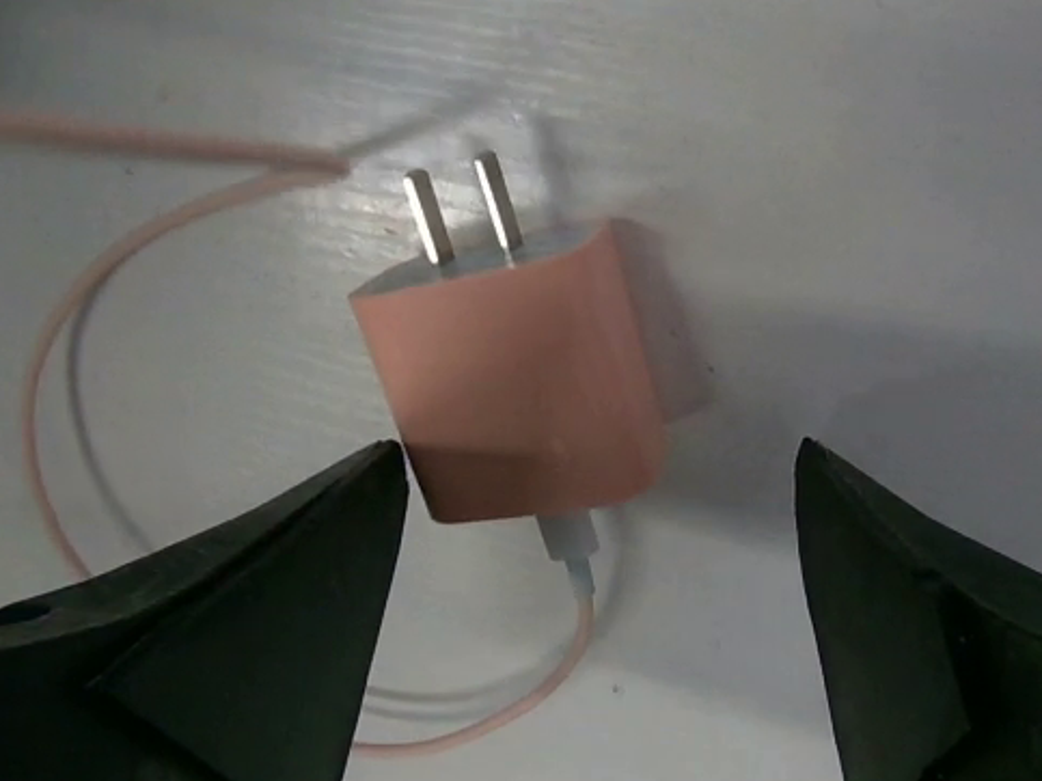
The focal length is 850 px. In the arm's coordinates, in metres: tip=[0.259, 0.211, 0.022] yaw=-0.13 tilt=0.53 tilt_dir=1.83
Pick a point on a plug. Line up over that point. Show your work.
Plug: at (505, 348)
Going straight down, the gripper lands at: (595, 465)
Gap right in the picture ≈ -0.010 m
Gap up in the picture ≈ 0.027 m
Picture right, in the arm's axes = (cos(yaw), sin(yaw)) = (cos(-0.13), sin(-0.13)) = (0.992, -0.130)
Picture up, in the arm's axes = (-sin(yaw), cos(yaw)) = (0.130, 0.992)
Move = gap right × picture right + gap up × picture up = -0.010 × (0.992, -0.130) + 0.027 × (0.130, 0.992) = (-0.006, 0.028) m
New position = tip + move = (0.259, 0.211) + (-0.006, 0.028) = (0.253, 0.239) m
Distance to move = √((-0.006)² + 0.028²) = 0.029 m
Lined up to begin with (within 0.02 m)? 0.029 ≥ 0.02, so no
